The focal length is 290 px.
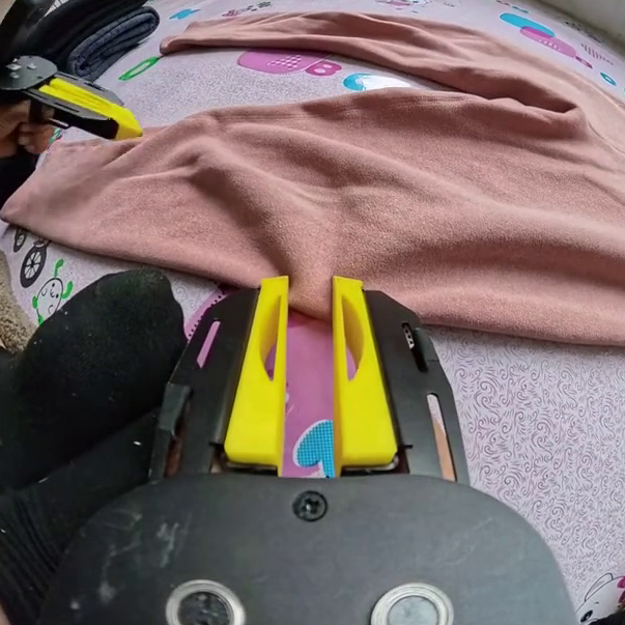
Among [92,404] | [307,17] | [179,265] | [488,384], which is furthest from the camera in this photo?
[307,17]

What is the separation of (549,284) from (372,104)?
0.509 meters

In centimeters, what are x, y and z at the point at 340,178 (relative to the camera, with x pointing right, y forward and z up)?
(5.0, 49.1, 23.9)

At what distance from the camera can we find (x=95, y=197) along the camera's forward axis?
0.582 metres

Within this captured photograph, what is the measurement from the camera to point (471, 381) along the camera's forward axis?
38.8 cm

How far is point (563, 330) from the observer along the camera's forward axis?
37.2 centimetres

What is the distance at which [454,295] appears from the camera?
1.352 ft

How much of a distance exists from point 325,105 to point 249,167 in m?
0.256

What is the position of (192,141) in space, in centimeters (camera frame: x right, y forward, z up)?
(-28.1, 57.1, 38.8)

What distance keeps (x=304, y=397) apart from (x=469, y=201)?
16.82 inches

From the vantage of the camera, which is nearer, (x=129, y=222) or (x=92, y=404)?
(x=92, y=404)

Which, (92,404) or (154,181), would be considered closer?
(92,404)

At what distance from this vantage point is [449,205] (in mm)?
450

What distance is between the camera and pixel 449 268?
0.428 m

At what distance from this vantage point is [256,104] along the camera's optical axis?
63.6cm

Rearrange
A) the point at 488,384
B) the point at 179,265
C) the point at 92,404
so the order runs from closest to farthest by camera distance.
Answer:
the point at 92,404 → the point at 488,384 → the point at 179,265

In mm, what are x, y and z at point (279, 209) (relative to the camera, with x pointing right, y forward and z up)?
(-55, 461, 168)

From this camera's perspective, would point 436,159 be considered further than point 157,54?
No

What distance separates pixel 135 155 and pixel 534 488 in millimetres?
1058

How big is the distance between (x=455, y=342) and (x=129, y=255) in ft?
2.013

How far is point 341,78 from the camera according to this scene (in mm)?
646

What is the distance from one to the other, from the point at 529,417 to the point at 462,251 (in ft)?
0.920

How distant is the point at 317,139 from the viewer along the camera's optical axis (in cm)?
51.5
